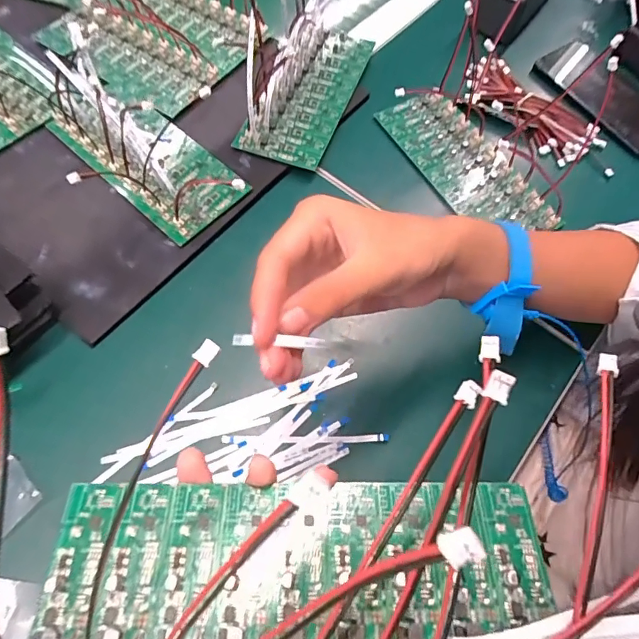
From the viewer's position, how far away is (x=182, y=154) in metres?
0.424

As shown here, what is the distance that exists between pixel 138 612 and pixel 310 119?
1.365ft

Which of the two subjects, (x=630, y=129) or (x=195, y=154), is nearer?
(x=195, y=154)

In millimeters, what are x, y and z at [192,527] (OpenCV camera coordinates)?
(-53, 87, 195)

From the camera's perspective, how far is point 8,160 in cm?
42.3

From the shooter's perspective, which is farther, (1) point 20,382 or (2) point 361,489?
(1) point 20,382

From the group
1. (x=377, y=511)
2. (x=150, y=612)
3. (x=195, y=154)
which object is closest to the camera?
(x=150, y=612)

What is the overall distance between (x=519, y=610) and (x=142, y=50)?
0.561 metres

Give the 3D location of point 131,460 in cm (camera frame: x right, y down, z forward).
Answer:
(-13.2, 9.9, 32.6)

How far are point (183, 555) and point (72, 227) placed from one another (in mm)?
316

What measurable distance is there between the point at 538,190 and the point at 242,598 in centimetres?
41.0

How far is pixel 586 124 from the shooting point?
47.0cm

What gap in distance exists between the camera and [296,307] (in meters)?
0.205

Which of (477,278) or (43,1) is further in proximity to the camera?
(43,1)

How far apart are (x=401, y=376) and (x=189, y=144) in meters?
0.285

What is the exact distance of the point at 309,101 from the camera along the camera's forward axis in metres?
0.460

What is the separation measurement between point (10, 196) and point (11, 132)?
0.230ft

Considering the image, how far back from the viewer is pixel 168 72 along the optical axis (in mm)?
471

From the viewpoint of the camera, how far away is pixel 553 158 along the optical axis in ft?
1.511

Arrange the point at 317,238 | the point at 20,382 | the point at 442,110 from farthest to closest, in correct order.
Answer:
the point at 442,110, the point at 20,382, the point at 317,238

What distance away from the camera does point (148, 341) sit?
1.189ft

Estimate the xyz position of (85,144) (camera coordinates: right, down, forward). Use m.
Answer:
(-0.215, -0.160, 0.427)

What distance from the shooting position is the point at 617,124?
0.472 meters
